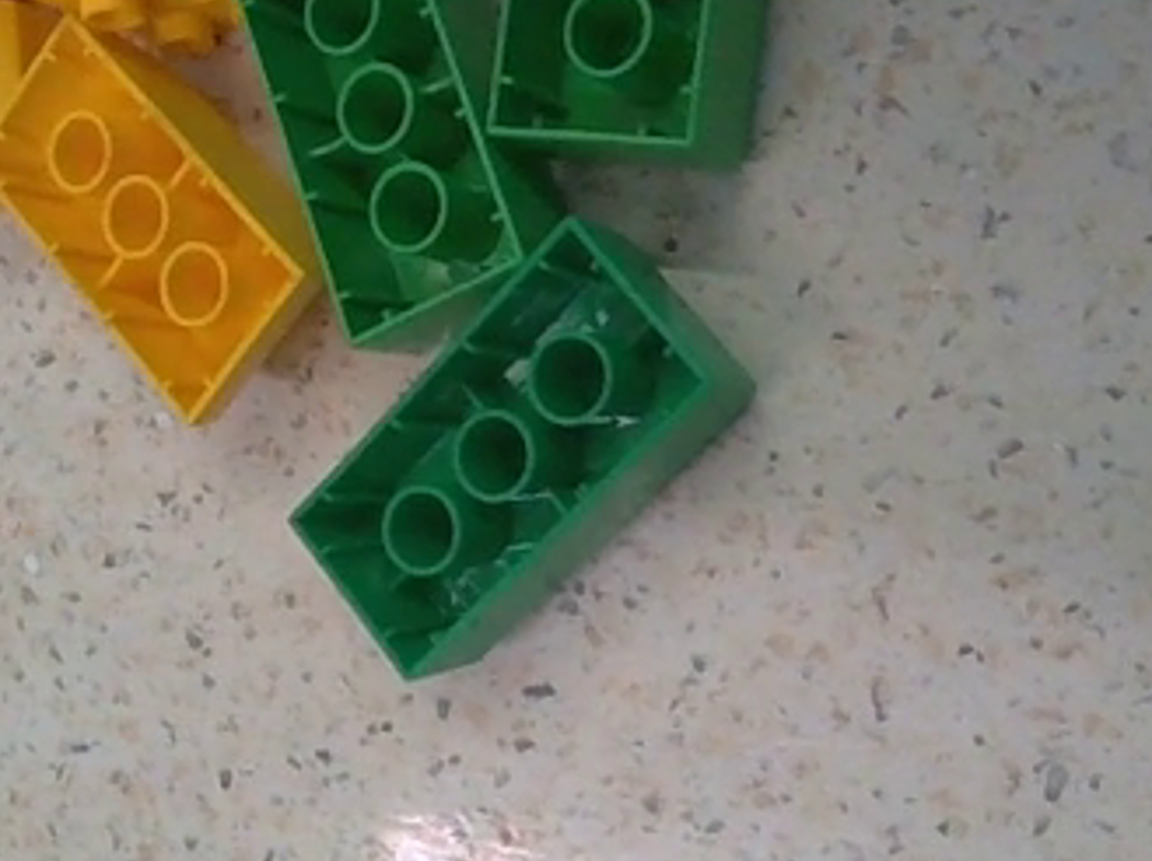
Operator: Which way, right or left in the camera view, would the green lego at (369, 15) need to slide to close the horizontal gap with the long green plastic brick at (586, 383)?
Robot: Right
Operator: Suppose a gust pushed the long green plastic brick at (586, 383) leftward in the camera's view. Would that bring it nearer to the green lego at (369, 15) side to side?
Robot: Yes
